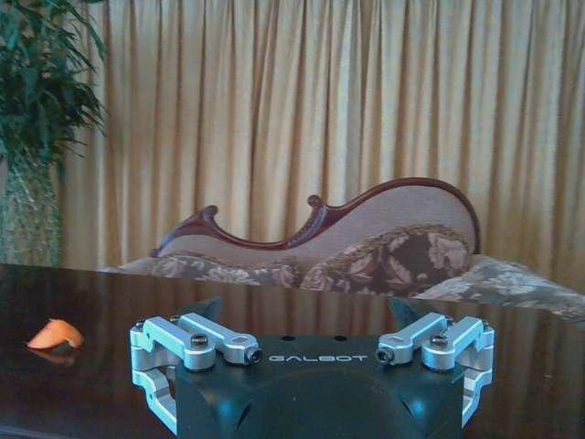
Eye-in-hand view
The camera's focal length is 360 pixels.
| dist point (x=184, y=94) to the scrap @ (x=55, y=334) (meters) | 2.32 |
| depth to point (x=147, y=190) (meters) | 2.54 |
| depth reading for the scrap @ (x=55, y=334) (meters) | 0.40 |
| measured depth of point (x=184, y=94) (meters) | 2.45 |
